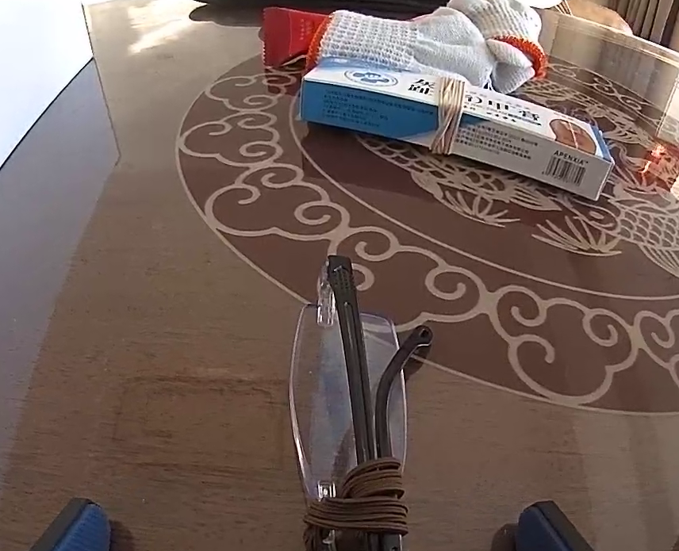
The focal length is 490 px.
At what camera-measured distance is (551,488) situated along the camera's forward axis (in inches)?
4.44

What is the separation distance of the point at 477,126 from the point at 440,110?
0.055ft

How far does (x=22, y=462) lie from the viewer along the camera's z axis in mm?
109

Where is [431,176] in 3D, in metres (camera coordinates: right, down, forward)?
(0.039, -0.043, 0.205)

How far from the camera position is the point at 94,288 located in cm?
15.4

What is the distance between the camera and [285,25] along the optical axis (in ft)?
0.92

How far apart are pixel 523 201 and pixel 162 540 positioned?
18.4cm

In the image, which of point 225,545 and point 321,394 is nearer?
point 225,545

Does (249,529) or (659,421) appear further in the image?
(659,421)

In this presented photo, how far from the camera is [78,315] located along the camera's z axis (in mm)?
146

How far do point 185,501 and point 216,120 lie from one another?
0.615 ft

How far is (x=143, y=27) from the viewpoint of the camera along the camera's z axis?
369 millimetres

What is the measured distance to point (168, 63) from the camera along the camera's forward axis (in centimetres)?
29.7

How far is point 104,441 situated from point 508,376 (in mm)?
118

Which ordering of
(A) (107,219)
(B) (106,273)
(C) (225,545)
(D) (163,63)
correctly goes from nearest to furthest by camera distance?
(C) (225,545)
(B) (106,273)
(A) (107,219)
(D) (163,63)

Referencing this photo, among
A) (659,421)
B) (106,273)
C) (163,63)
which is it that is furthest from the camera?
(163,63)

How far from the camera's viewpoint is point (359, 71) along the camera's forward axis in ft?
0.71

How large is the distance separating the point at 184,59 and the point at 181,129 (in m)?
0.11

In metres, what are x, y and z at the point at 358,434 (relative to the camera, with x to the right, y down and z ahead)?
(0.004, 0.032, 0.096)

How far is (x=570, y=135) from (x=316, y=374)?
0.16m

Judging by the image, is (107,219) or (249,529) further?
(107,219)

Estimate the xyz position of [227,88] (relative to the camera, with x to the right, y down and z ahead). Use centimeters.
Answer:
(-6.2, -11.0, 26.2)

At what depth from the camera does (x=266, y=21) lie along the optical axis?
0.28m
